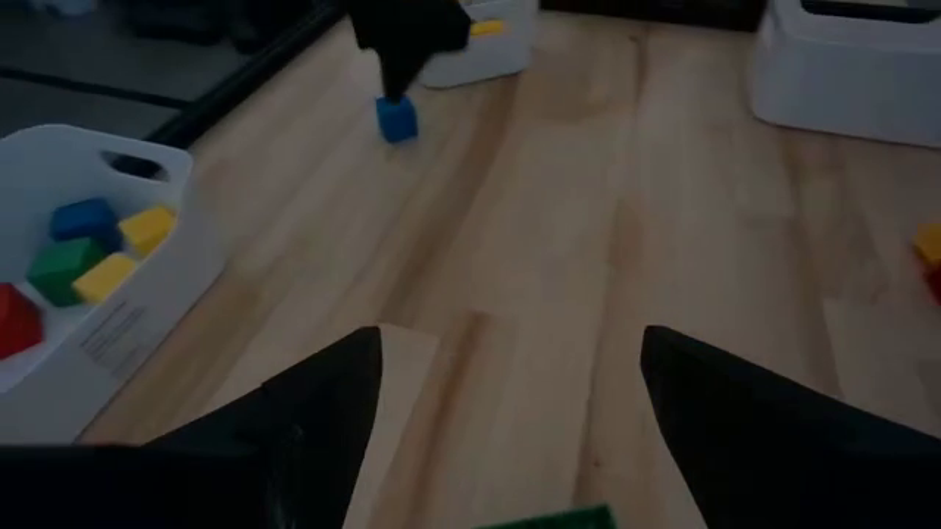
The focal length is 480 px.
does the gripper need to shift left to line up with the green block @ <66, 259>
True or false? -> true
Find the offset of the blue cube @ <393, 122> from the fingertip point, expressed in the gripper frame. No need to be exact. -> About 0.08 meters left, 0.03 meters up and 0.34 meters forward.
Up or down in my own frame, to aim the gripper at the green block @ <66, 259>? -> In the gripper's own frame, pointing straight at the green block @ <66, 259> requires the gripper to move down.
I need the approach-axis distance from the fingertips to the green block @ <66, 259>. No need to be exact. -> 0.18 meters along the approach axis.
